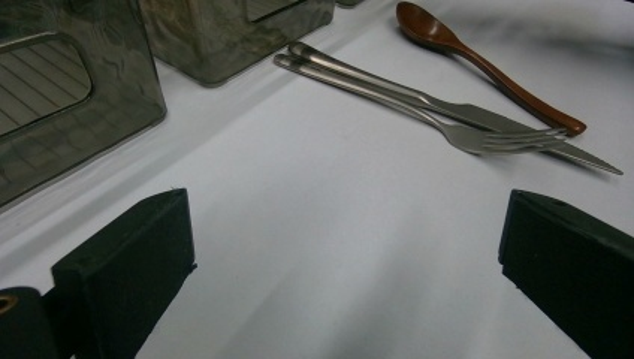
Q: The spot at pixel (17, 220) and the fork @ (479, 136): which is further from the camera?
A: the fork @ (479, 136)
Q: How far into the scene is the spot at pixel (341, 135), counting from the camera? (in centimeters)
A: 19.9 cm
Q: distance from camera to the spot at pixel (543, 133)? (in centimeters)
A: 20.7 cm
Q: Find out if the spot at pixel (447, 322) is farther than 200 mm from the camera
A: no
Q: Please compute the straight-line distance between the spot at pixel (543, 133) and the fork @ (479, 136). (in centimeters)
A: 4.3 cm
